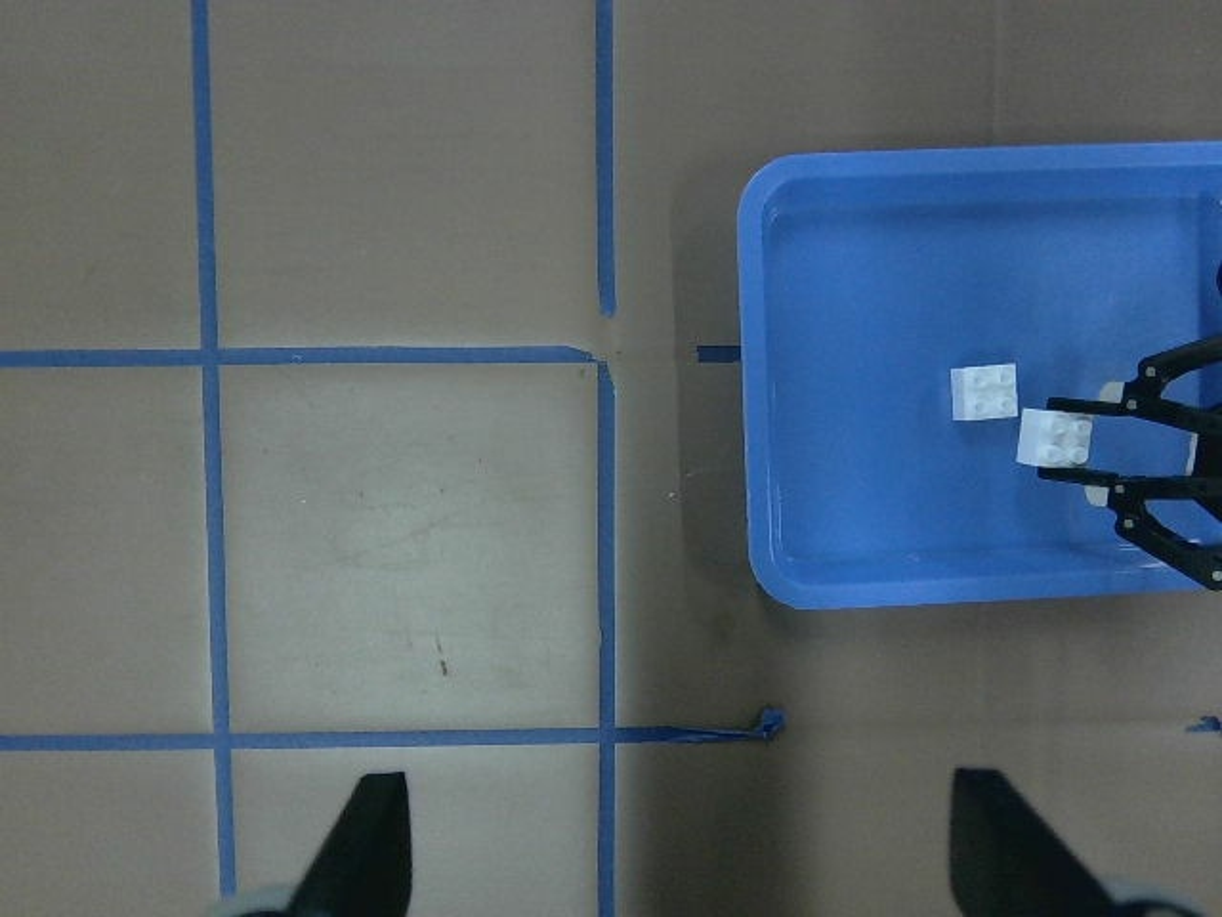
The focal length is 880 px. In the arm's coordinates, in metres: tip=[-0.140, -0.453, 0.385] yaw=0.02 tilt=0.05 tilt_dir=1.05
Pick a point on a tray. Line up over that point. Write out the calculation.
Tray: at (860, 383)
Spot straight below the gripper: (620, 514)
Error right in the image: about 0.149 m
Error up in the image: about 0.080 m
Image right, in the arm's axes = (cos(yaw), sin(yaw)) = (cos(0.02), sin(0.02)) = (1.000, 0.020)
Image up, in the arm's axes = (-sin(yaw), cos(yaw)) = (-0.020, 1.000)
Move = error right * image right + error up * image up = 0.149 * (1.000, 0.020) + 0.080 * (-0.020, 1.000) = (0.147, 0.083) m
Goal = tip + move = (-0.140, -0.453) + (0.147, 0.083) = (0.007, -0.370) m
Distance to move = sqrt(0.147^2 + 0.083^2) = 0.169 m
Lined up to begin with (within 0.02 m)? 0.169 >= 0.02, so no
